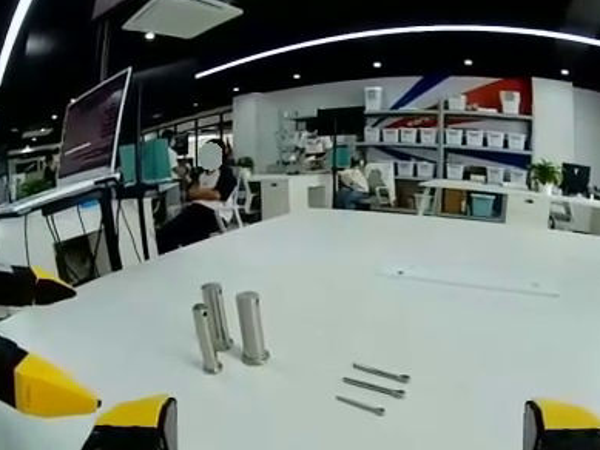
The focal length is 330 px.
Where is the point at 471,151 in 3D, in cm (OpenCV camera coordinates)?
(256.8, -118.2, 440.9)

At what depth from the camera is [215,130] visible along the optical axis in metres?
5.951

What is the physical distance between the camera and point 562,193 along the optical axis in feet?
8.208

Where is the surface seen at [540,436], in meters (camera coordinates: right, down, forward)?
(0.093, 0.082, 0.081)

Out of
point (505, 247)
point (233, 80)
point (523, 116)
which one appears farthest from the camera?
point (233, 80)

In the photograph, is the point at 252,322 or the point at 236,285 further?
the point at 236,285

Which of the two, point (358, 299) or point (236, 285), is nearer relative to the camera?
point (358, 299)

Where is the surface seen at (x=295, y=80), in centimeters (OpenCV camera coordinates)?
(-13.5, -270.5, 569.6)

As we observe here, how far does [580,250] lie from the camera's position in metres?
0.591

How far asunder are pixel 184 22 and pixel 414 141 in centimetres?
374.6

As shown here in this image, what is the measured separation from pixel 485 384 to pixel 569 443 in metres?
0.163

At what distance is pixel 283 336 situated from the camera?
0.324 meters

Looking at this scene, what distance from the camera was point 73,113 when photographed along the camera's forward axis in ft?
2.355

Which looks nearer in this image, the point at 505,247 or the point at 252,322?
the point at 252,322

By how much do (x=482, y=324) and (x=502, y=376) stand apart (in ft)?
0.332

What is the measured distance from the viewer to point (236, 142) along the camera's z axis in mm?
5966

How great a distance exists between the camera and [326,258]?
0.592 m

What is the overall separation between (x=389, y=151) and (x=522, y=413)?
5330 millimetres

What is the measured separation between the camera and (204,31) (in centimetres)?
317.7

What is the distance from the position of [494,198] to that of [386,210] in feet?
5.188

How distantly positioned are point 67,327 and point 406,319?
1.421 ft

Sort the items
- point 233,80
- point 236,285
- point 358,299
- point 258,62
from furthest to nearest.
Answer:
point 233,80
point 258,62
point 236,285
point 358,299

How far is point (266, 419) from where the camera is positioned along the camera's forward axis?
0.668 ft
